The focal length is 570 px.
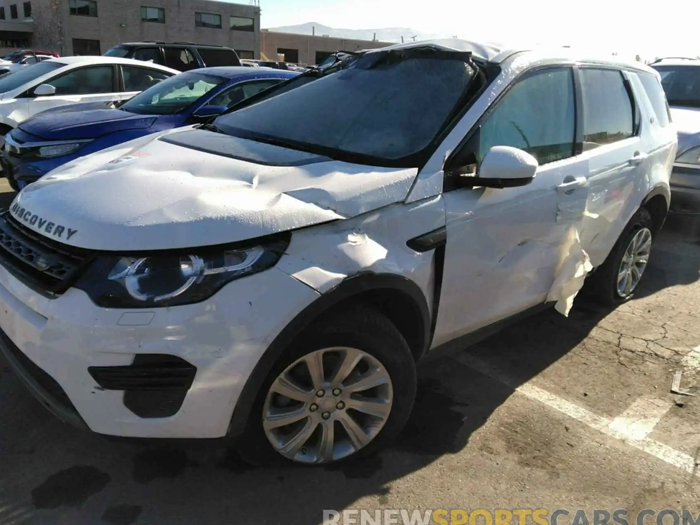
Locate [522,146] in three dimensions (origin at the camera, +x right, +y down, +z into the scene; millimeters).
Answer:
(883, -594, 2955)

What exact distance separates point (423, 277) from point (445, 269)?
6.1 inches

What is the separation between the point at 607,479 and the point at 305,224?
1.79m

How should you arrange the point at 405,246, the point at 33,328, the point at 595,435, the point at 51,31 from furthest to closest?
the point at 51,31 > the point at 595,435 > the point at 405,246 > the point at 33,328

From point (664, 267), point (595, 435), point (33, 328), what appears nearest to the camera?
point (33, 328)

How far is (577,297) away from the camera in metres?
4.56

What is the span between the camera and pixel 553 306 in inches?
139

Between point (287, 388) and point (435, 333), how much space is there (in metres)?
0.83

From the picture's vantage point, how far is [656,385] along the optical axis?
3.42m

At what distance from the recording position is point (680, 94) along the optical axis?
293 inches

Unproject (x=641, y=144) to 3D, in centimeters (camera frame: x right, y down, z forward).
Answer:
(198, -81, 396)

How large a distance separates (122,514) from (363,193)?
1556 mm

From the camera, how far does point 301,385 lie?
7.47 ft

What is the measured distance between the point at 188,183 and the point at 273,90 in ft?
5.29

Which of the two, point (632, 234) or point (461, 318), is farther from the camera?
point (632, 234)

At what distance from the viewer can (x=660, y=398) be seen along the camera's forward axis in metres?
3.29

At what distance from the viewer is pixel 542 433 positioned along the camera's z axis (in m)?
2.89

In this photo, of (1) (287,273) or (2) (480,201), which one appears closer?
(1) (287,273)

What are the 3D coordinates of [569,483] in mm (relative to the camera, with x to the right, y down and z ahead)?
(964, 970, 2554)

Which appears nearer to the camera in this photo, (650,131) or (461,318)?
(461,318)

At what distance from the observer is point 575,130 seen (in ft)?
10.9

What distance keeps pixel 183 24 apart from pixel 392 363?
50555 mm

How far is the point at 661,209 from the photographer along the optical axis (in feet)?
14.8
